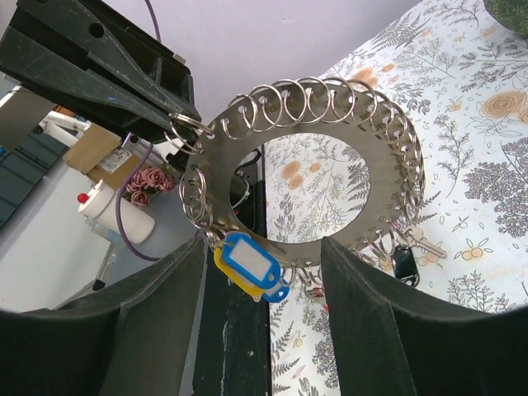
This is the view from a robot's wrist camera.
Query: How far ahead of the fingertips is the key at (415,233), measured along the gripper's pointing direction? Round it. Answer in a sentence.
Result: The key at (415,233) is 4 in ahead.
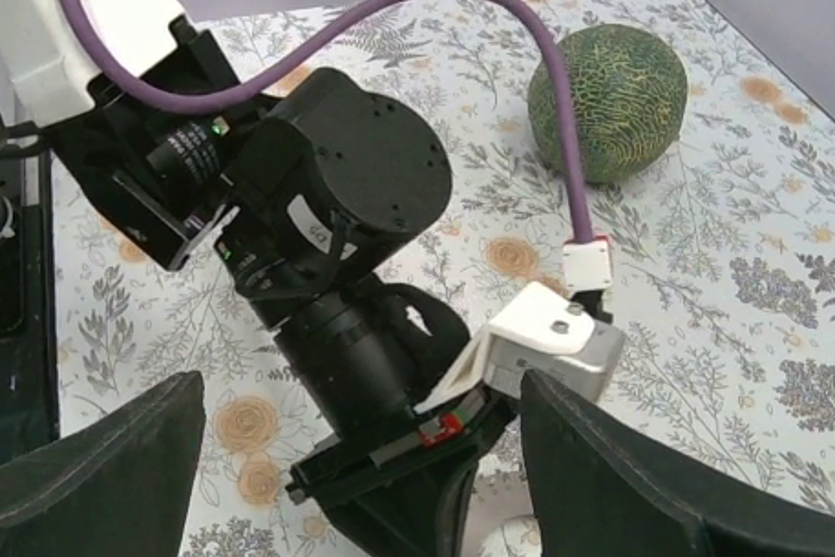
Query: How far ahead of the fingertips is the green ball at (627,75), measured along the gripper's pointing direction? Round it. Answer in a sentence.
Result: The green ball at (627,75) is 15 in ahead.
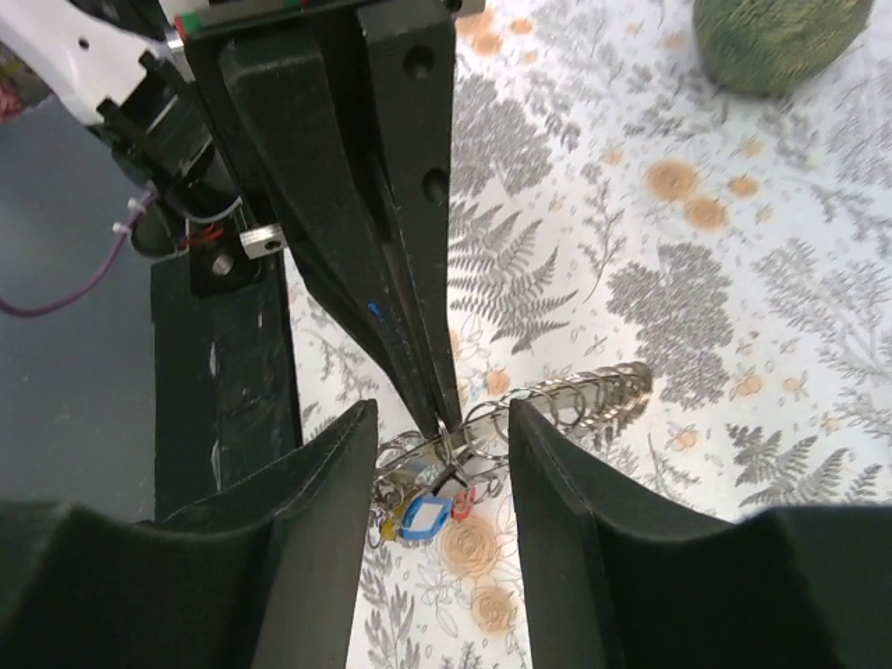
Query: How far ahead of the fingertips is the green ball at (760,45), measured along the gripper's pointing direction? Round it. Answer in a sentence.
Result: The green ball at (760,45) is 13 in ahead.
